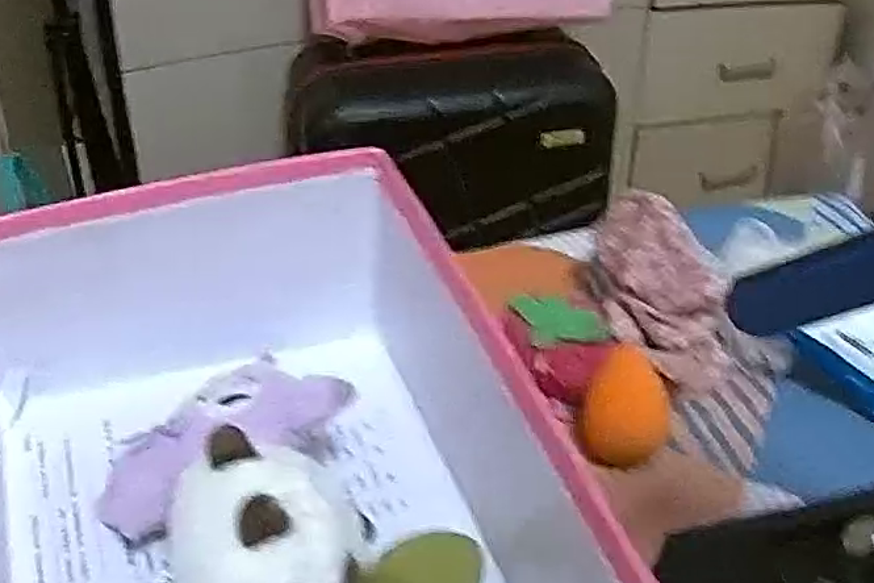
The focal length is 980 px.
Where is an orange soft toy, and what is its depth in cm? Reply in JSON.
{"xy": [624, 407], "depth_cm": 43.0}
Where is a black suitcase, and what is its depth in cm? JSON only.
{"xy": [447, 124], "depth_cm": 101.0}
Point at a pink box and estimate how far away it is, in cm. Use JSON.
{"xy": [532, 492], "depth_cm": 34.0}
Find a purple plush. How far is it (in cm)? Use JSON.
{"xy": [151, 474], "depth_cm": 38.4}
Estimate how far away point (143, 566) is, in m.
0.40
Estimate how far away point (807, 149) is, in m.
1.40
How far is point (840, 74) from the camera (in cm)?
133.0
